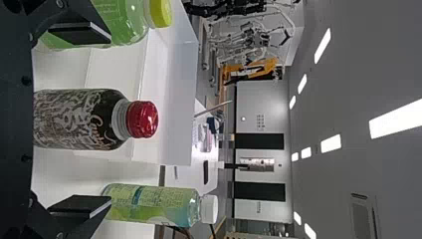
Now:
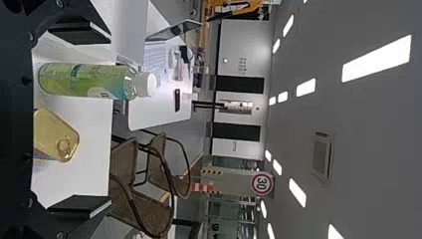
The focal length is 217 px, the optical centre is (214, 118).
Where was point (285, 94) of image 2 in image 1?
[308, 149]
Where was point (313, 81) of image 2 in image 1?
[337, 136]
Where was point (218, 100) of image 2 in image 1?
[238, 158]
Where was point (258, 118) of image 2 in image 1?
[281, 175]
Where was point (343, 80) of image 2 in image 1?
[373, 136]
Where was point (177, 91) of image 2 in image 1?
[206, 162]
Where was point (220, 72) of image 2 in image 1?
[238, 130]
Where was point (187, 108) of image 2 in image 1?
[214, 177]
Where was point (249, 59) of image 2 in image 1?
[266, 116]
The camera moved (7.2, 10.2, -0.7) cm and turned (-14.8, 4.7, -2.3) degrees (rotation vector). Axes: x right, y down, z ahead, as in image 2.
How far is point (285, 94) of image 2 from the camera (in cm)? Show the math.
In image 1: (308, 149)
Lens distortion: small
Corrected for the turn = (308, 149) rotated by (14.8, -4.7, 2.3) degrees = (287, 96)
Parallax in x = 287 - 285 = 2 px, too small to triangulate
Depth ≈ 710.3 cm
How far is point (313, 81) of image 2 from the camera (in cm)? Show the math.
In image 1: (337, 136)
Lens distortion: small
Corrected for the turn = (337, 136) rotated by (14.8, -4.7, 2.3) degrees = (316, 84)
Parallax in x = 316 - 313 = 3 px, too small to triangulate
Depth ≈ 458.2 cm
